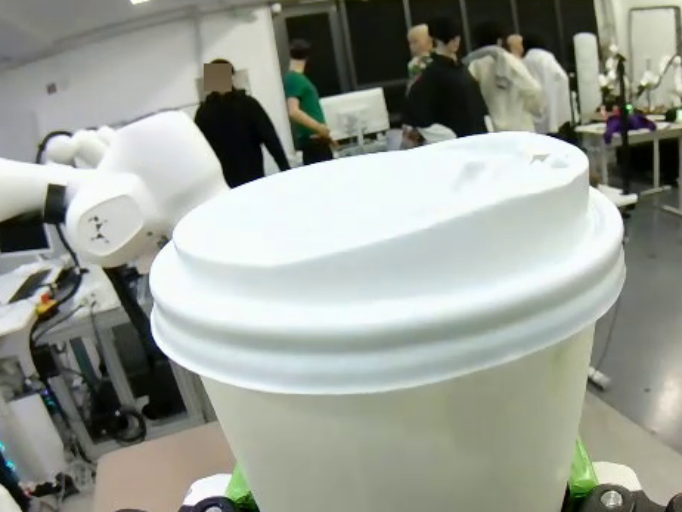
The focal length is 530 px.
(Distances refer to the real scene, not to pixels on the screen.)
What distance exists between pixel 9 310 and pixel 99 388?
55.8 cm

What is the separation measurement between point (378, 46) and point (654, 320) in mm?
5195

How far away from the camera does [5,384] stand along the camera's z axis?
2057 millimetres

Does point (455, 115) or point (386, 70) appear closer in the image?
point (455, 115)

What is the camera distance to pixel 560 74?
4.144 m

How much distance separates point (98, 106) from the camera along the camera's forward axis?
5.755m

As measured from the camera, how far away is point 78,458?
2.157 meters

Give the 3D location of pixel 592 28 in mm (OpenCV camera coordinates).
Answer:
(3808, -3583, 7180)

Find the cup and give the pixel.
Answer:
[411, 469]

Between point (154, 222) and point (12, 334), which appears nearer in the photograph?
point (154, 222)

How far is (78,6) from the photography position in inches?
161.08

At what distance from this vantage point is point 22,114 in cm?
544.9

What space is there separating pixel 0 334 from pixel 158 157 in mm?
1889

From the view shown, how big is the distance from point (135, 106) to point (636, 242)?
545.2 centimetres

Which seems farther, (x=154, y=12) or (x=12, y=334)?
(x=154, y=12)

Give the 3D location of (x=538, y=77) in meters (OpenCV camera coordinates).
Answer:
(1.631, -1.526, 4.157)

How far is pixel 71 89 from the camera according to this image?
5594mm

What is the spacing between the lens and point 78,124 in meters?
5.710
